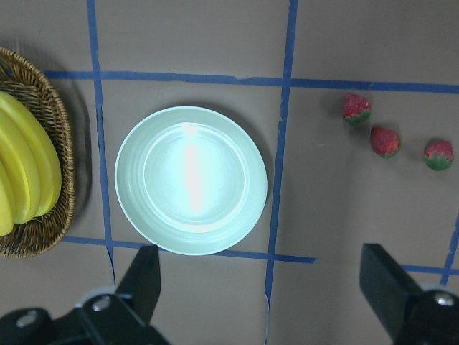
**Figure out the distance from the fingertips to the plate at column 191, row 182. Tell me briefly.**
About 0.293 meters.

**Would you say the red strawberry at column 357, row 107 is less than 0.1 meters from the gripper's fingertips?**
No.

